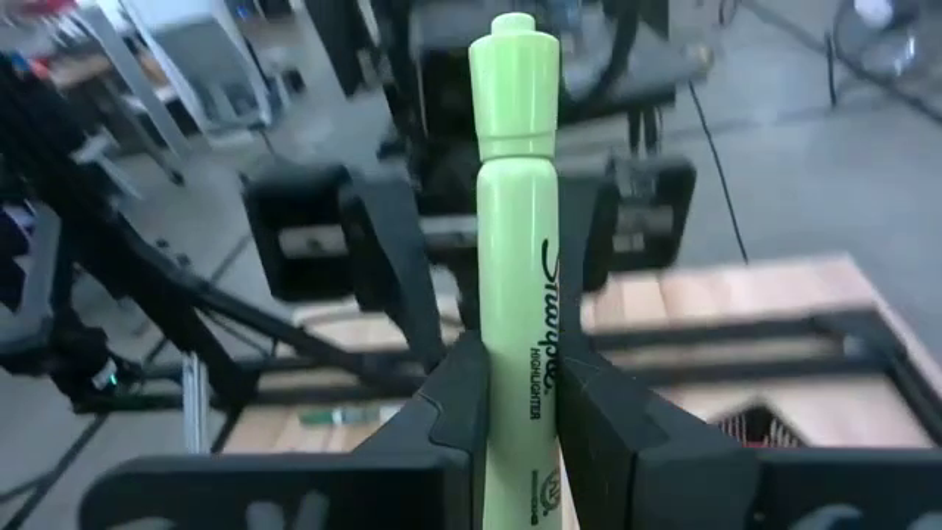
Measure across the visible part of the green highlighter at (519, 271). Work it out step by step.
Real size ≈ 1.5 cm
Opposite edges: (481, 271), (559, 271)
Size in pixels = 559 − 481 = 78 px
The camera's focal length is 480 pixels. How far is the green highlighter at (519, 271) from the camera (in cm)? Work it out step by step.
Depth = focal length × real size ÷ size in pixels = 480 × 1.5 ÷ 78 = 9.2 cm
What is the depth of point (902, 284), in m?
1.56
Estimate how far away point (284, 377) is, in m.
0.62
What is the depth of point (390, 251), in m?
0.17
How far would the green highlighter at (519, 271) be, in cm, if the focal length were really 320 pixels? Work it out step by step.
Depth = focal length × real size ÷ size in pixels = 320 × 1.5 ÷ 78 = 6.2 cm
